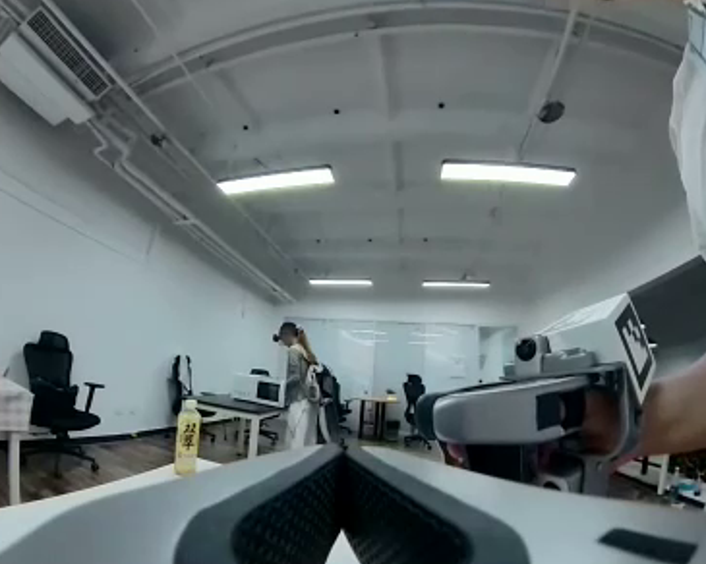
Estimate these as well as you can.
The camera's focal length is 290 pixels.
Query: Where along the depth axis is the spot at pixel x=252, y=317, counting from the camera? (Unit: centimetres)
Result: 560cm
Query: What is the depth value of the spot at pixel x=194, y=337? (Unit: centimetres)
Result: 393cm
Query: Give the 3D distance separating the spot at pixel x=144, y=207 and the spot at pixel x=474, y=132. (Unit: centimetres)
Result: 387cm
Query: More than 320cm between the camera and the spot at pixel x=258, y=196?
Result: yes
